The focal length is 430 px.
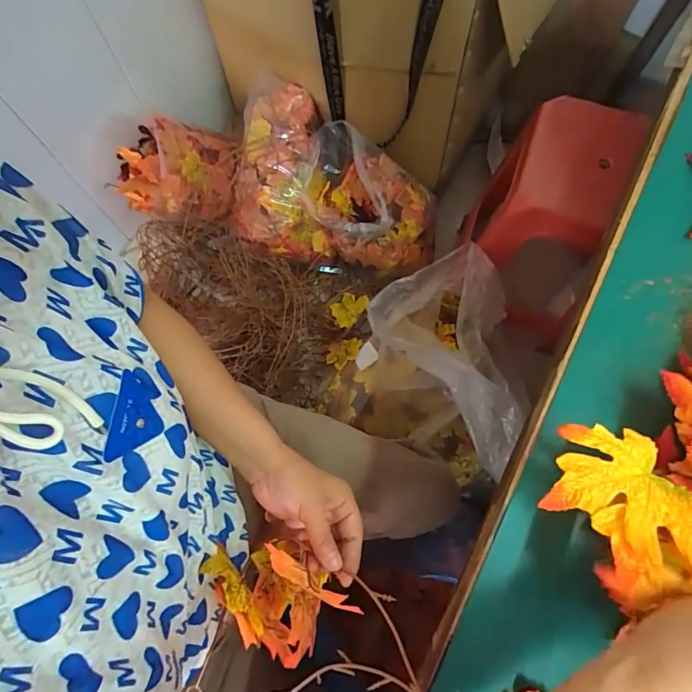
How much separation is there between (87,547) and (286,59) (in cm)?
98.0

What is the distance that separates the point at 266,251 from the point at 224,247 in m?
0.107

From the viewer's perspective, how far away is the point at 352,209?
1014 mm

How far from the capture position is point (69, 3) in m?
0.907

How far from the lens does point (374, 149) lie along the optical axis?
0.973 meters

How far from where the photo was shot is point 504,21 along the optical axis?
2.491 ft

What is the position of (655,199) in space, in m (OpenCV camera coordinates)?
(0.338, -0.159, 0.465)

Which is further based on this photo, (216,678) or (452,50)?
(452,50)

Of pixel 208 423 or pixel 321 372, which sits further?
pixel 321 372

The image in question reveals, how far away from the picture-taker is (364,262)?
104.7 centimetres

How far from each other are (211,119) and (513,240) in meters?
0.848

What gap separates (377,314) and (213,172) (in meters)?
0.592

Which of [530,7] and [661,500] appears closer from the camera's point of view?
[661,500]

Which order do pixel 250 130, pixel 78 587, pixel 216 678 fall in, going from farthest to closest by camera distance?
pixel 250 130 → pixel 216 678 → pixel 78 587

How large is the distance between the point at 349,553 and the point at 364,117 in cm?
91.1

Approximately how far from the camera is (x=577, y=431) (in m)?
0.331

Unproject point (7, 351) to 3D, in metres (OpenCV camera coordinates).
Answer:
(-0.173, 0.003, 0.218)

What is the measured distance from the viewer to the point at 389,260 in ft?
3.418

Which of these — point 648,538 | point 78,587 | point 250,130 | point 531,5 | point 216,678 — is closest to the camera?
point 78,587

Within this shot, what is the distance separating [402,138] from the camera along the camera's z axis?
99.1 centimetres

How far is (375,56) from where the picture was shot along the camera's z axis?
0.833 meters

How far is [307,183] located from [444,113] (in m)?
0.345

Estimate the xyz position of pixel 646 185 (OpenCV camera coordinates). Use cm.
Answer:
(32.8, -17.6, 46.6)
